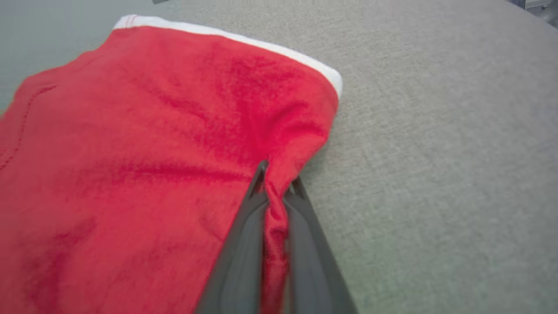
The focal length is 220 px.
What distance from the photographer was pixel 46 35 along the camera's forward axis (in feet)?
0.753
